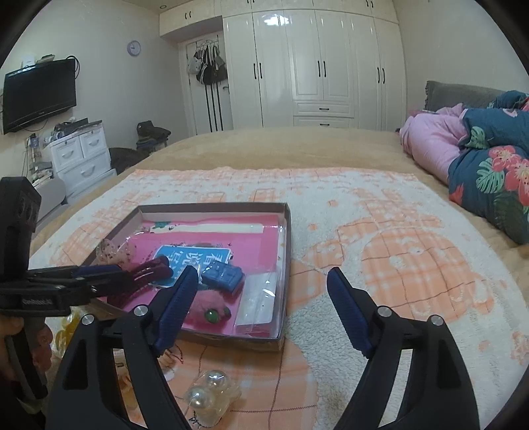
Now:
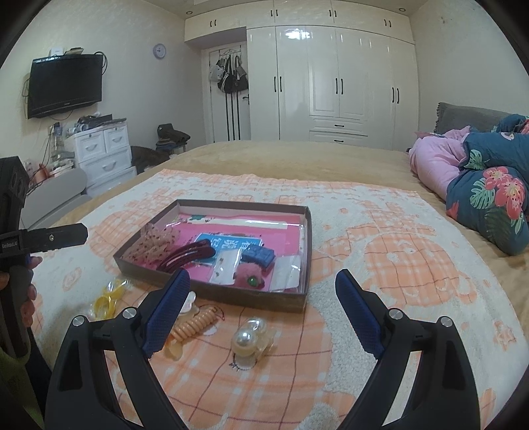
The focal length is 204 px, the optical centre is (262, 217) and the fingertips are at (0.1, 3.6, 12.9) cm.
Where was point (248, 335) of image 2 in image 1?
[202, 395]
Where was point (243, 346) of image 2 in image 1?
[198, 407]
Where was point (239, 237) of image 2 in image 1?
[204, 248]
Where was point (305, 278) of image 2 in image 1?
[283, 305]
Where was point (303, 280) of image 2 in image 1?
[280, 308]
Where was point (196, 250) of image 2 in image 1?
[152, 270]
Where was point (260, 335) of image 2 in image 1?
[218, 393]
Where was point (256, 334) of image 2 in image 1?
[213, 393]
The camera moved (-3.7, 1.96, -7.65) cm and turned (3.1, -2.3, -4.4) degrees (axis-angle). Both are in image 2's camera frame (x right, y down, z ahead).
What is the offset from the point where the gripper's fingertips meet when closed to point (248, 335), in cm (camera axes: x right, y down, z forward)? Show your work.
In image 1: (202, 395)
Lens distortion: too large to triangulate
Estimated depth ~ 17.3 cm
Right of the camera ~ -1.4 cm
Down from the camera ~ 11.4 cm
From the fingertips = (right, down, depth) - fingertips = (-1.4, 11.4, 17.3) - (0.1, 3.6, 12.9) = (-1.5, 7.8, 4.4) cm
Is that point where the fingertips would close? no
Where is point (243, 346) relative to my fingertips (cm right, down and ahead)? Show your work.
In image 1: (198, 407)
Lens distortion: too large to triangulate
Estimated depth ~ 16.6 cm
Right of the camera ~ -1.8 cm
Down from the camera ~ 12.3 cm
From the fingertips = (right, down, depth) - fingertips = (-1.8, 12.3, 16.6) - (0.1, 3.6, 12.9) = (-1.9, 8.7, 3.7) cm
Is that point where the fingertips would close? no
